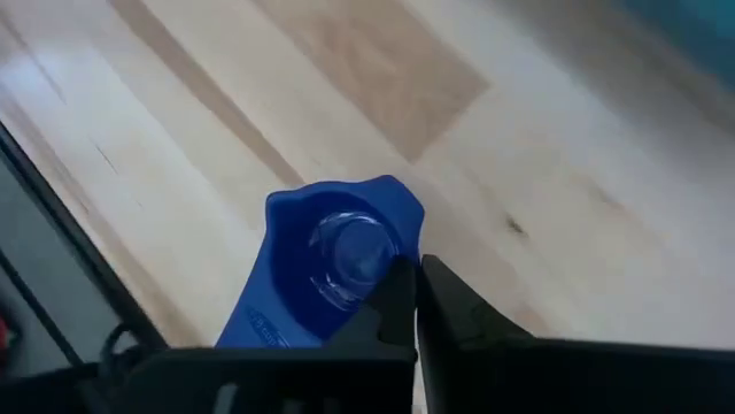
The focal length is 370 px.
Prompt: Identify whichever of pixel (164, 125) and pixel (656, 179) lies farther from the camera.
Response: pixel (164, 125)

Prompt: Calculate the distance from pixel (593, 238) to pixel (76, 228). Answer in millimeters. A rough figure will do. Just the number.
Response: 285

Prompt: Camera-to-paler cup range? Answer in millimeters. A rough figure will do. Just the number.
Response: Can't see any paler cup.

